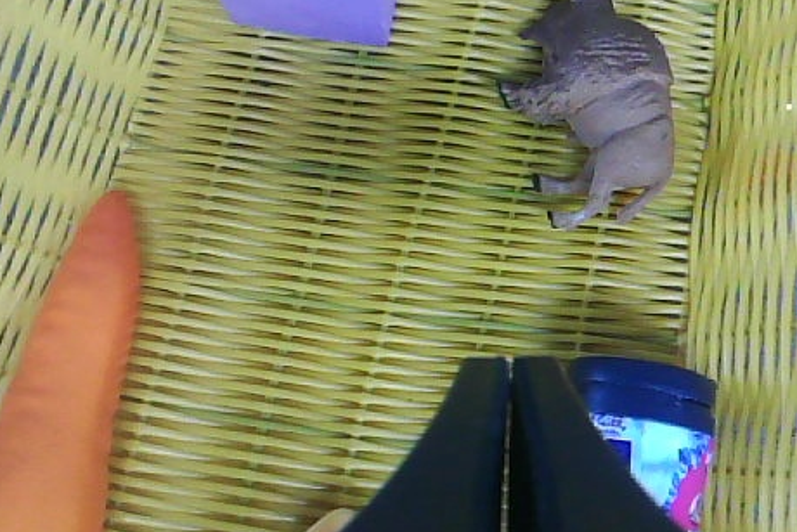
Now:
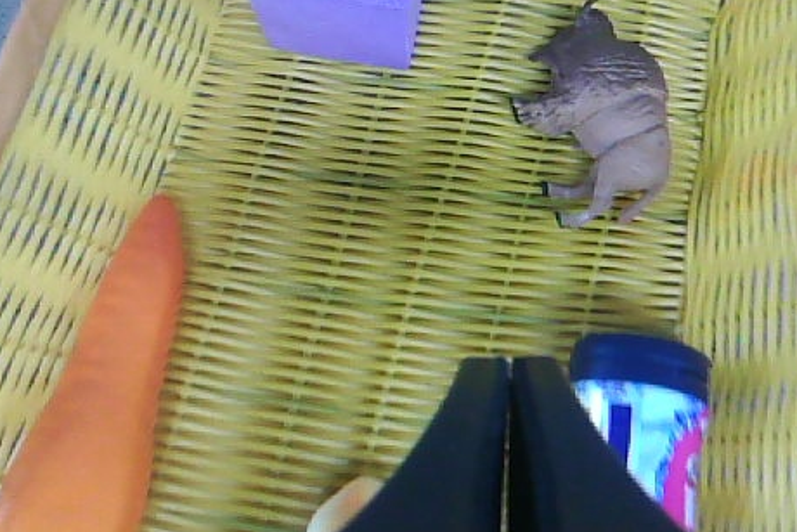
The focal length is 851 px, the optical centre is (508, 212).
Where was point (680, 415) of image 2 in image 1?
[683, 452]
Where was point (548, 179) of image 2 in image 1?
[540, 171]
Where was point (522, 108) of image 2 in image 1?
[511, 94]
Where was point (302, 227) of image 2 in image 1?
[271, 225]
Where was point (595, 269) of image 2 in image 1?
[590, 272]
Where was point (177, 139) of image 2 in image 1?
[131, 126]
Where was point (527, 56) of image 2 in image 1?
[517, 32]
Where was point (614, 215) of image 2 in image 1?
[612, 212]
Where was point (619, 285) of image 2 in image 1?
[617, 289]
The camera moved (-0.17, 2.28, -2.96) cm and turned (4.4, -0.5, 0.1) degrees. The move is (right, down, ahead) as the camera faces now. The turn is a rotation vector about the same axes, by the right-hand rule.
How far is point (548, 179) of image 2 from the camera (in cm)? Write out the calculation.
In image 1: (540, 171)
Lens distortion: small
Without the rotation = (540, 171) rotated by (-4.4, 0.5, -0.1) degrees = (547, 236)
Parallax in y = 236 − 179 = 57 px
Pixels from centre = 236 − 212 = 24 px
Depth = (focal length × move down − pixels from centre × move ahead) ÷ parallax = (851 × 2.28 − 24 × (-2.96)) ÷ 57 = (1940.28 − (-71.04)) ÷ 57 = 2011.32 ÷ 57 = 35.3 cm
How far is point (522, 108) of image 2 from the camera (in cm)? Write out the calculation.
In image 1: (511, 94)
Lens distortion: small
Without the rotation = (511, 94) rotated by (-4.4, 0.5, -0.1) degrees = (518, 160)
Parallax in y = 160 − 108 = 52 px
Pixels from centre = 160 − 212 = -52 px
Depth = (focal length × move down − pixels from centre × move ahead) ÷ parallax = (851 × 2.28 − (-52) × (-2.96)) ÷ 52 = (1940.28 − 153.92) ÷ 52 = 1786.36 ÷ 52 = 34.4 cm
